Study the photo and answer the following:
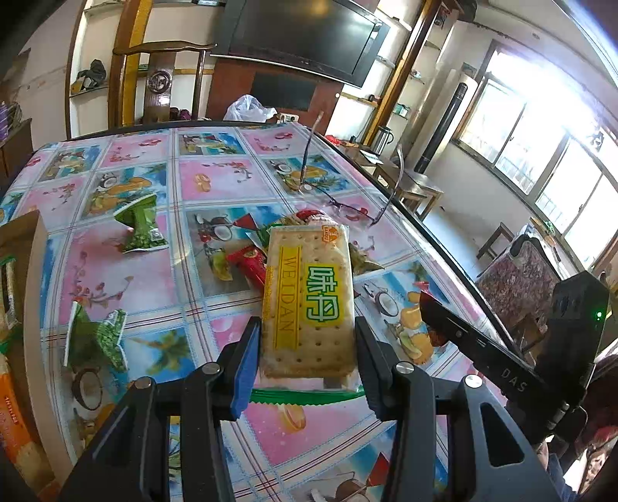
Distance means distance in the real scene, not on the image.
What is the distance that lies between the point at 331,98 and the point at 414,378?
2.10 m

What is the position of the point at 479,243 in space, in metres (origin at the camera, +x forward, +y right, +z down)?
(2.339, 2.085, -0.205)

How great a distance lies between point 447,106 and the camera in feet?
6.34

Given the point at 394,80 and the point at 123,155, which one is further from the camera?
the point at 394,80

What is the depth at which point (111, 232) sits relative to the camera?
195 millimetres

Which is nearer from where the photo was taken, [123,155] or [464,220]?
[123,155]

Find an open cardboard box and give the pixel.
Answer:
(23, 308)

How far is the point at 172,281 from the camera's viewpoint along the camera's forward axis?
0.618 ft

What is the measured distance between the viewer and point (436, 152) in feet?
7.56

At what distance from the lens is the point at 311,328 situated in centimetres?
10.9

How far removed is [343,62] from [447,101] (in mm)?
1502

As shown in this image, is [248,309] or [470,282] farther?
[470,282]

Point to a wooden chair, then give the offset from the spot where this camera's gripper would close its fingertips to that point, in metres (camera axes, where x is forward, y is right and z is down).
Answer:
(158,81), offset (0.492, -0.618, -0.775)

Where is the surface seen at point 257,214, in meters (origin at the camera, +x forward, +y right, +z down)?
(0.290, -0.064, -0.057)

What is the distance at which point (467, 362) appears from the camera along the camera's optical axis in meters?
0.22

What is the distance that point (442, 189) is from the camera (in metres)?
2.61

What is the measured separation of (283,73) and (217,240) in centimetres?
164.1

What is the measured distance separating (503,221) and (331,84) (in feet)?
7.74

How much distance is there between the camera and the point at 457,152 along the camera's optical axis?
2.30 meters
